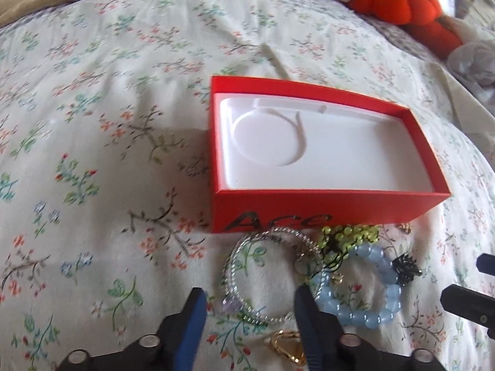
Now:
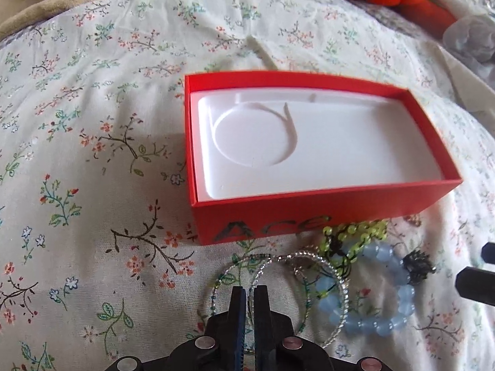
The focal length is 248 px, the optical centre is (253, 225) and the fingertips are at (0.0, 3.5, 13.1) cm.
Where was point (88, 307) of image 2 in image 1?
[99, 283]
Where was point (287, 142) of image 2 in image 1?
[297, 146]
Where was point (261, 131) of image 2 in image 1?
[274, 134]
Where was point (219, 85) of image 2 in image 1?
[241, 89]
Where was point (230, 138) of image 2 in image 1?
[247, 137]
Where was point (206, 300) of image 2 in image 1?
[214, 283]
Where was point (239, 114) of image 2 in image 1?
[255, 117]
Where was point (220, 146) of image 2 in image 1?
[238, 143]
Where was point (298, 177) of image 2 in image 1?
[305, 178]
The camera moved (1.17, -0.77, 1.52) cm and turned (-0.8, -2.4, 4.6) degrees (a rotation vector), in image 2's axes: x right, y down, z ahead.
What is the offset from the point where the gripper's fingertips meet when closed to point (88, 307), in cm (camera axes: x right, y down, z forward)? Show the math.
In image 1: (99, 283)
Lens distortion: too large to triangulate
Depth by eye ≈ 11.6 cm
Right of the camera ≈ -9.6 cm
Down from the camera ≈ 4.9 cm
From the fingertips = (right, down, depth) − fingertips = (-9.6, 4.9, 11.6) − (0.0, 3.5, 13.1) = (-9.6, 1.4, -1.5) cm
Would closing now pinch that exact spot? no
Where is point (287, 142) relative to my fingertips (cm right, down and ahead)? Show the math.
In image 1: (297, 146)
Lens distortion: small
Without the rotation = (297, 146) rotated by (0.8, 2.4, -4.6) degrees = (301, 138)
Shift in x = 301 − 287 = 14 px
Pixels from centre = 301 − 253 = 48 px
Depth = (focal length × move right − pixels from centre × move ahead) ÷ shift = (248 × 1.17 − 48 × 1.52) ÷ 14 = (290.16 − 72.96) ÷ 14 = 217.2 ÷ 14 = 15.5 cm
Right of the camera ≈ 2.3 cm
Down from the camera ≈ -5.4 cm
From the fingertips = (right, down, depth) − fingertips = (2.3, -5.4, 15.5) − (0.0, 3.5, 13.1) = (2.3, -8.9, 2.4) cm
Would closing now pinch that exact spot? no
